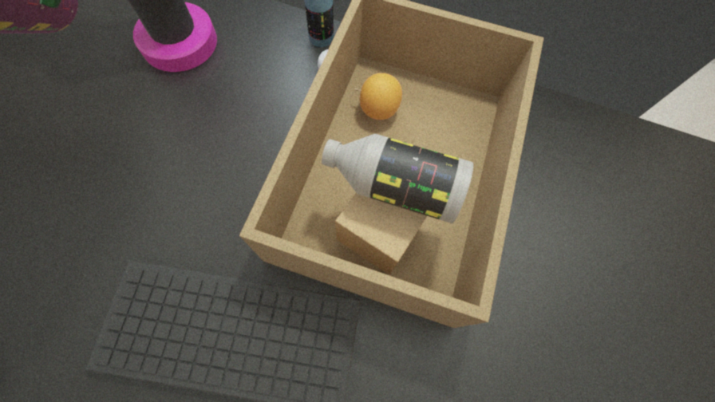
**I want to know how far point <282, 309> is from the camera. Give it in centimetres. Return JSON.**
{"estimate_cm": 45.2}

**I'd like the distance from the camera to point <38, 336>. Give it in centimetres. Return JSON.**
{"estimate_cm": 44.5}

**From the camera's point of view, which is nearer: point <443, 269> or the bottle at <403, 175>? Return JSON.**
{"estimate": "bottle at <403, 175>"}

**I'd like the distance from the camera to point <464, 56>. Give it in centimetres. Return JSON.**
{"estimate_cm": 54.4}

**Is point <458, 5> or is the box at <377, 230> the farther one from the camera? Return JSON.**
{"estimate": "point <458, 5>"}

